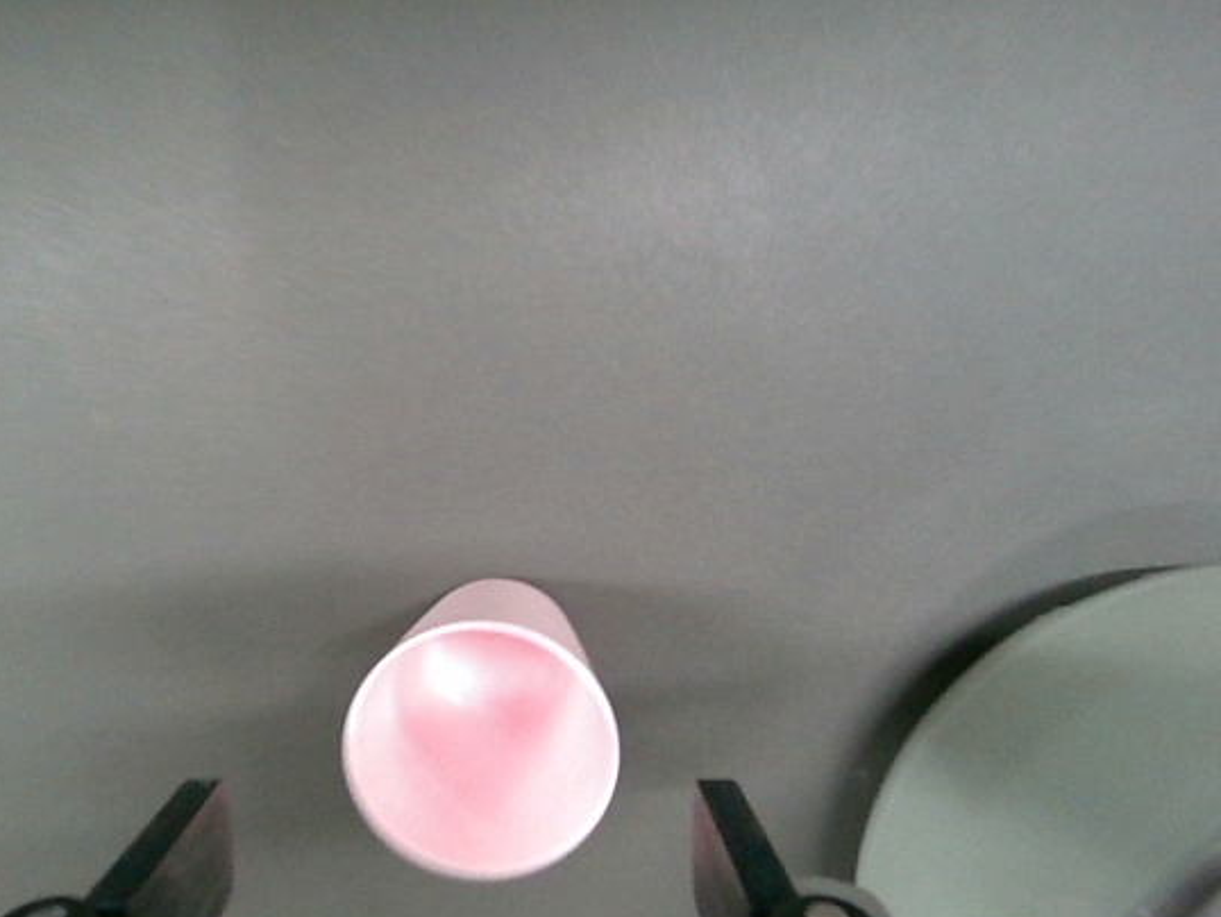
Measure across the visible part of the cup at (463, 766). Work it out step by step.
True span: about 7.7 cm
Opposite edges: (387, 843), (581, 649)
Span in the image = sqrt((581 - 387)^2 + (843 - 649)^2) = 274 px
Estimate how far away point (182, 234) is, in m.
0.30
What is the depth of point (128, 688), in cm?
32.6
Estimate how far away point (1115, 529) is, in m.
0.30
